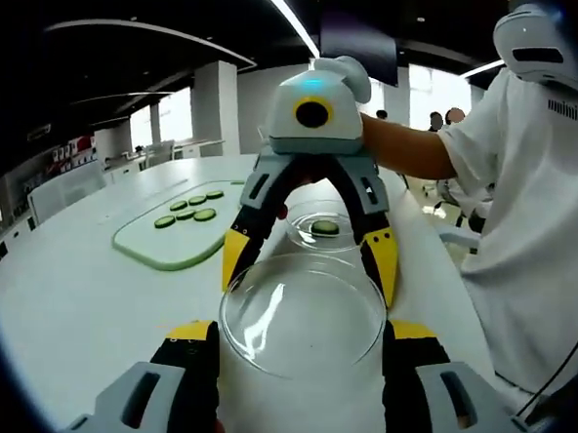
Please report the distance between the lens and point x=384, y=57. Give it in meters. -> Its depth is about 0.793 meters.
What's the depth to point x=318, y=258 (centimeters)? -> Point x=318, y=258 sits about 18.1 centimeters away.
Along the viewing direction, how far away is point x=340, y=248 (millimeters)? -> I'd say 200 millimeters.
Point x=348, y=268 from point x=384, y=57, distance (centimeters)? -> approx 121.4 centimeters
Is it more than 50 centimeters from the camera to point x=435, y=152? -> no
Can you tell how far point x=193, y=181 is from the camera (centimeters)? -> About 50.1 centimeters.
